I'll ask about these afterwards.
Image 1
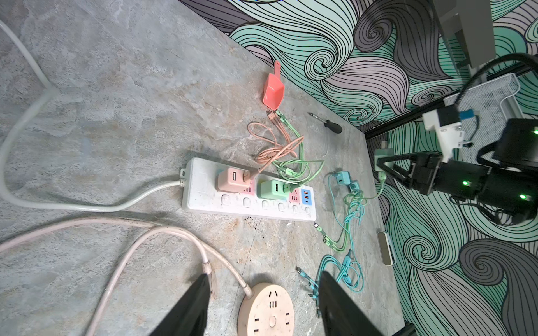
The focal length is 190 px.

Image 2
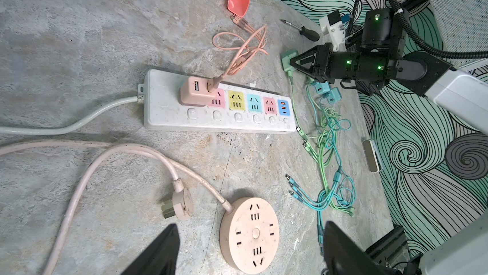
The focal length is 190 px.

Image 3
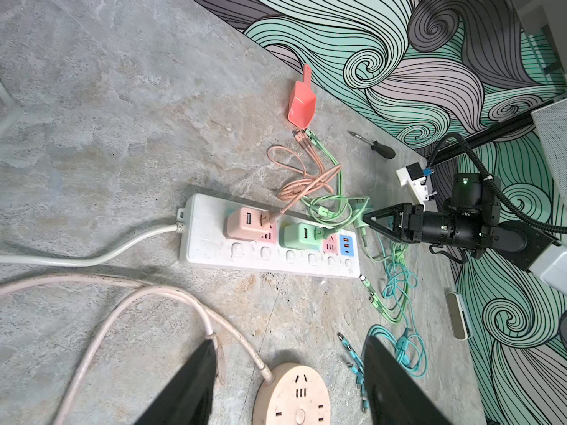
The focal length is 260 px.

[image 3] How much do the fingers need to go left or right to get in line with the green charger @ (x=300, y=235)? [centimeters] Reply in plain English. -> 1.6 cm right, approximately.
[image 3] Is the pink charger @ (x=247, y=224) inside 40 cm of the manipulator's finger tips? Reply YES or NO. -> YES.
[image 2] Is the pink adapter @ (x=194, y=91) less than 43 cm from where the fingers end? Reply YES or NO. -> YES.
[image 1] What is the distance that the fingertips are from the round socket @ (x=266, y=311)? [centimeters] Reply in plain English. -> The fingertips are 26.5 cm from the round socket @ (x=266, y=311).
